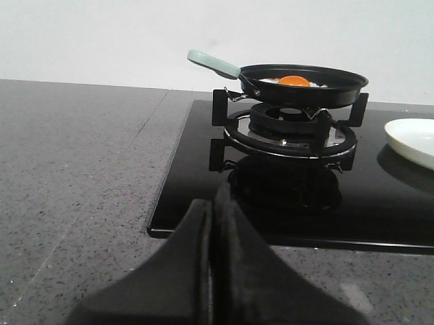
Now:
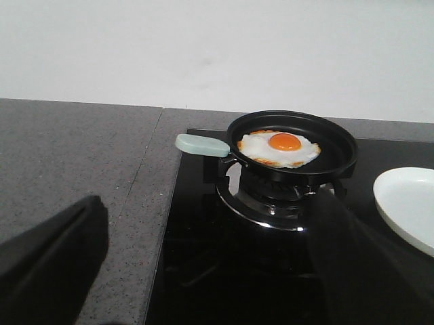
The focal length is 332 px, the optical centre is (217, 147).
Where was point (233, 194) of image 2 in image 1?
[243, 133]
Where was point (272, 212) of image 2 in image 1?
[284, 144]
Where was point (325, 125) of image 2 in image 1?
[331, 74]
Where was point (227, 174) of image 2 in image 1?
[236, 122]
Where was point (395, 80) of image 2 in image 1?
[395, 60]
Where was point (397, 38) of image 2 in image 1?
[394, 17]
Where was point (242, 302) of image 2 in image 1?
[257, 200]
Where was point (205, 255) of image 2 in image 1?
[217, 171]
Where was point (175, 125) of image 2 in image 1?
[181, 99]
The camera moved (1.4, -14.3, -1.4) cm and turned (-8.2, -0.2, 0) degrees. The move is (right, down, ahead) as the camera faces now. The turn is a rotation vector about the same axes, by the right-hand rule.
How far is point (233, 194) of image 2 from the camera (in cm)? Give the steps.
In image 1: (243, 133)
Lens distortion: small
With the camera's turn undone = (243, 133) rotated by (8.2, 0.2, 0) degrees = (245, 85)
Parallax in y = 85 - 194 = -109 px
Pixels from centre = 85 - 147 = -62 px
Depth = (focal length × move down - pixels from centre × move ahead) / parallax = (332 × (-14.3) - (-62) × (-1.4)) / (-109) = (-4747.6 - 86.8) / (-109) = -4834.4 / (-109) = 44.4 cm
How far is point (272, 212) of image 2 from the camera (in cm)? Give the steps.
In image 1: (284, 144)
Lens distortion: small
With the camera's turn undone = (284, 144) rotated by (8.2, 0.2, 0) degrees = (286, 96)
Parallax in y = 96 - 212 = -116 px
Pixels from centre = 96 - 147 = -51 px
Depth = (focal length × move down - pixels from centre × move ahead) / parallax = (332 × (-14.3) - (-51) × (-1.4)) / (-116) = (-4747.6 - 71.4) / (-116) = -4819 / (-116) = 41.5 cm
